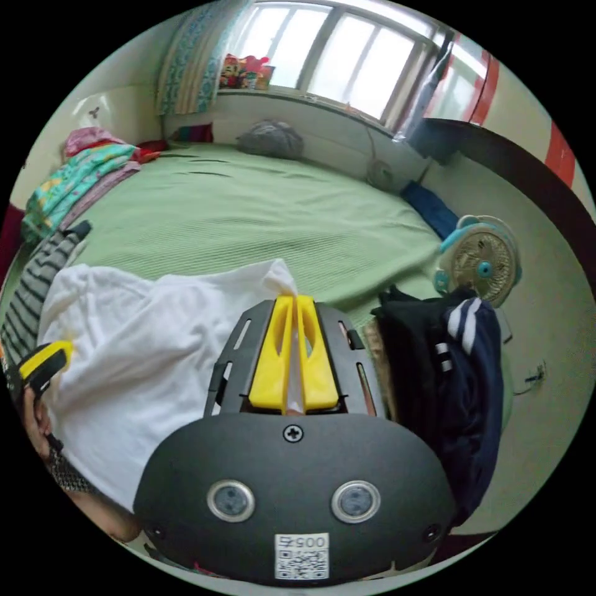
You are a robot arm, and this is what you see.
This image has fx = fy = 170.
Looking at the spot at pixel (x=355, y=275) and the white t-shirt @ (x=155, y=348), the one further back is the spot at pixel (x=355, y=275).
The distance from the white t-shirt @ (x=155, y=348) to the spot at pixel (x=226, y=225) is 25.5 cm.
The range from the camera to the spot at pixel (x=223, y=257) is 25.9 cm.
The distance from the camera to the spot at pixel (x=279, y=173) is 60.3 cm.
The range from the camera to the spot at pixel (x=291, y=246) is 31.4 cm.
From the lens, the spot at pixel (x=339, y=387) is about 6.3 cm away.
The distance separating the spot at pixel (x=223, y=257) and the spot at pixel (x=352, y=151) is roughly 118.2 cm.
